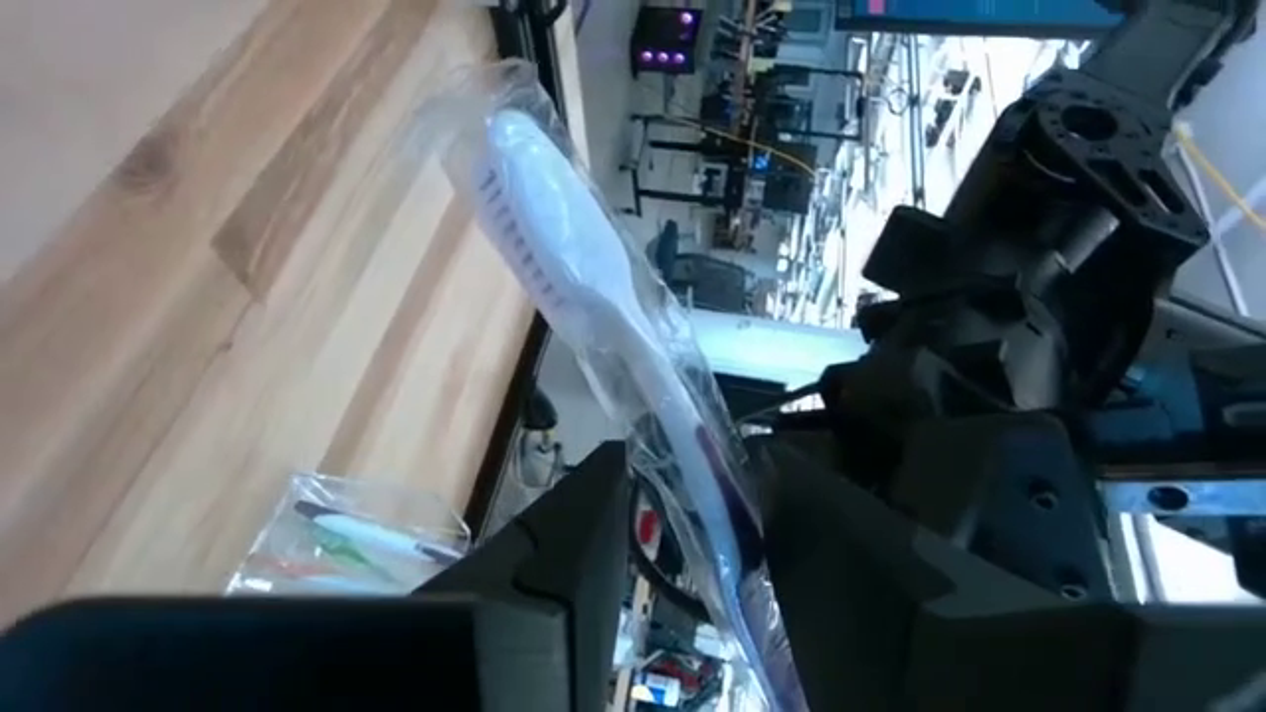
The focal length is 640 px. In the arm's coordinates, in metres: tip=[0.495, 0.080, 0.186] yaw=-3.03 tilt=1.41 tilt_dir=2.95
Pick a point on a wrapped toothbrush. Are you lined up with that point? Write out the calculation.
Wrapped toothbrush: at (594, 339)
Where the gripper would land if it went straight down: left of the picture
Offset right in the picture: about 0.005 m
Offset up in the picture: about 0.020 m
Picture right, in the arm's axes = (cos(yaw), sin(yaw)) = (cos(-3.03), sin(-3.03)) = (-0.994, -0.111)
Picture up, in the arm's axes = (-sin(yaw), cos(yaw)) = (0.111, -0.994)
Move = offset right * picture right + offset up * picture up = 0.005 * (-0.994, -0.111) + 0.020 * (0.111, -0.994) = (-0.003, -0.020) m
Goal = tip + move = (0.495, 0.080) + (-0.003, -0.020) = (0.492, 0.060) m
Distance to move = sqrt((-0.003)^2 + (-0.020)^2) = 0.02022 m
Lined up (within 0.02 m)? 0.02022 >= 0.02, so no
